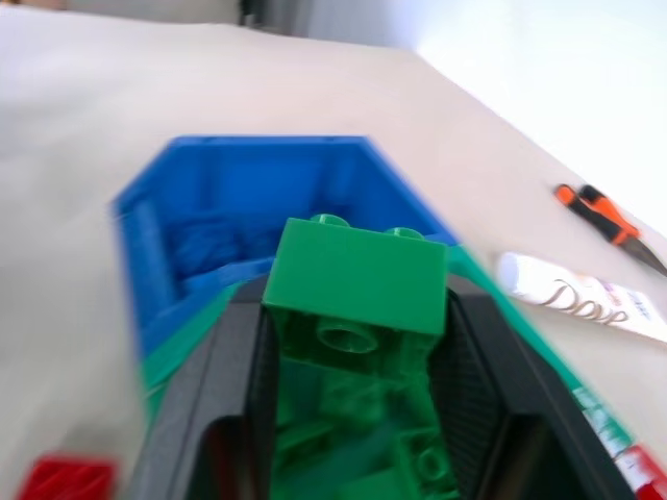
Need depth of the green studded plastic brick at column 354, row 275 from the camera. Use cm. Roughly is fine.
8
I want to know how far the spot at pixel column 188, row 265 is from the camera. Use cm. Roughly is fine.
25
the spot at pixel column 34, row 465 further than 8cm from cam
yes
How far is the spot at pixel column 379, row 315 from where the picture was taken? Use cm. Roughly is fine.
7
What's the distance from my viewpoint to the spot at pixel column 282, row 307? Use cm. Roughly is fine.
7
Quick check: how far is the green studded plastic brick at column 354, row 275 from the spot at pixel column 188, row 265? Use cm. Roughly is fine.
20
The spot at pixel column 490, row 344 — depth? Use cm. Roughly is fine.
6
